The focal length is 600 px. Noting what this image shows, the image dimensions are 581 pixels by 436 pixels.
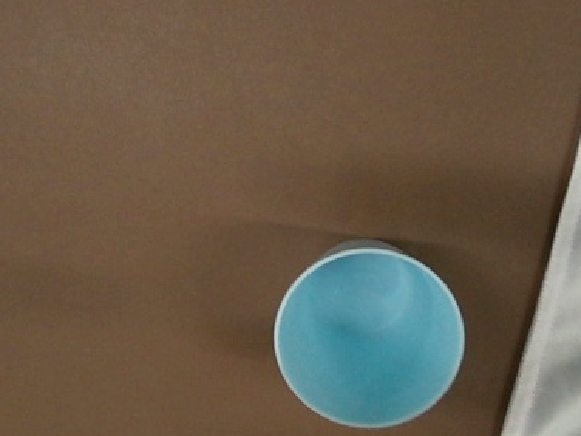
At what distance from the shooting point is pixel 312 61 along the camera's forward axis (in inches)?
12.26

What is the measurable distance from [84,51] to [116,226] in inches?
3.65

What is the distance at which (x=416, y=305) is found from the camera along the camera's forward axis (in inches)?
12.31

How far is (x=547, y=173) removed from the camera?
0.309 meters

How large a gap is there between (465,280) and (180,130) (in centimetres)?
17.2

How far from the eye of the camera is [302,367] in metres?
0.272

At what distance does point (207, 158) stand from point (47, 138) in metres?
0.089

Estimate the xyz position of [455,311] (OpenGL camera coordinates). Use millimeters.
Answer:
(68, -39, -246)

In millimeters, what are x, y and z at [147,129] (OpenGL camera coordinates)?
(-76, 47, -322)

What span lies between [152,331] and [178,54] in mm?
151

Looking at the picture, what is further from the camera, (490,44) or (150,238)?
(150,238)

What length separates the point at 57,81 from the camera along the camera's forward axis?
322 mm

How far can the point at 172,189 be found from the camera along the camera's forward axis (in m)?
0.325

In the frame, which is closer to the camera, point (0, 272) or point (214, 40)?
point (214, 40)

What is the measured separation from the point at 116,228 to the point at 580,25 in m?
0.259

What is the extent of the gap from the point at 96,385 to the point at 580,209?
284 millimetres

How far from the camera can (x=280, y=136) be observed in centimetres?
31.8

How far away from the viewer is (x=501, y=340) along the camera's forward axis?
323 millimetres

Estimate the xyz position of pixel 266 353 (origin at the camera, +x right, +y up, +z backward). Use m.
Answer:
(-0.014, -0.077, -0.334)

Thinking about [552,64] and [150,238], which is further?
[150,238]

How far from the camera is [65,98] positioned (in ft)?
1.060
